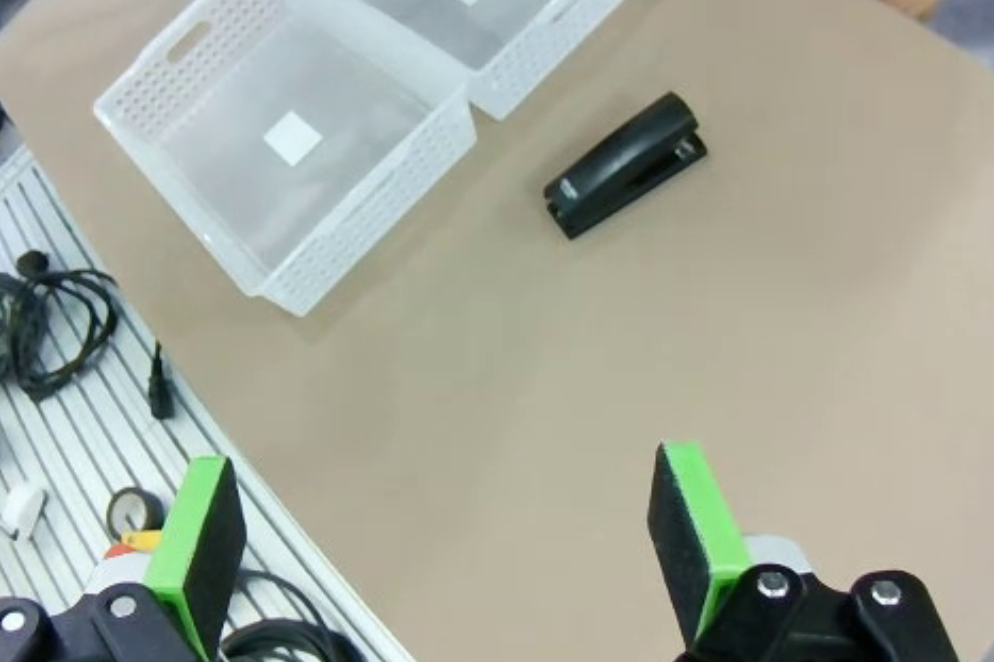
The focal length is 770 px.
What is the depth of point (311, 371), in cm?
54.7
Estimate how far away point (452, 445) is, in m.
0.492
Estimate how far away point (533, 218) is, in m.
0.547
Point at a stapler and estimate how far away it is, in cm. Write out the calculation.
Position in the image: (626, 164)
Edges: (550, 211), (695, 118)
Size in the image = sqrt((695 - 550)^2 + (211 - 118)^2) = 172 px
Real size: about 11.6 cm
Depth = focal length * real size / size in the image = 770 * 11.6 / 172 = 51.9 cm
